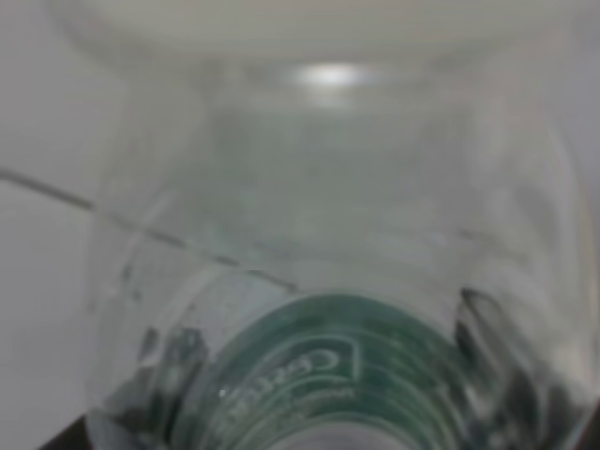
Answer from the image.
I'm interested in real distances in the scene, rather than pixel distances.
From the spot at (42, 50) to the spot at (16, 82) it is 2.0 centimetres.
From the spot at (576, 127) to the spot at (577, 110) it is 0.9 centimetres.
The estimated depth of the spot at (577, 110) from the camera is 29.7 centimetres.
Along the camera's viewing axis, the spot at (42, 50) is 27.9 centimetres out.
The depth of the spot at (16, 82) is 27.5 centimetres.
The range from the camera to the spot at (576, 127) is 29.8 centimetres.
